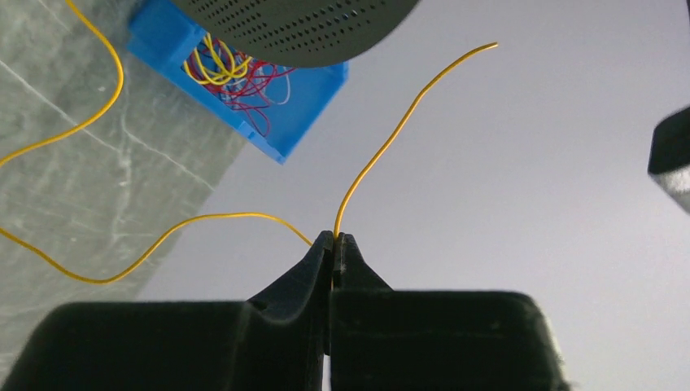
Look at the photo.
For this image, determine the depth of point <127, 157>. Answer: about 37.1 centimeters
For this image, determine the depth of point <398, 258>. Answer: about 64.5 centimeters
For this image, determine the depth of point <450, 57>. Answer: about 62.7 centimeters
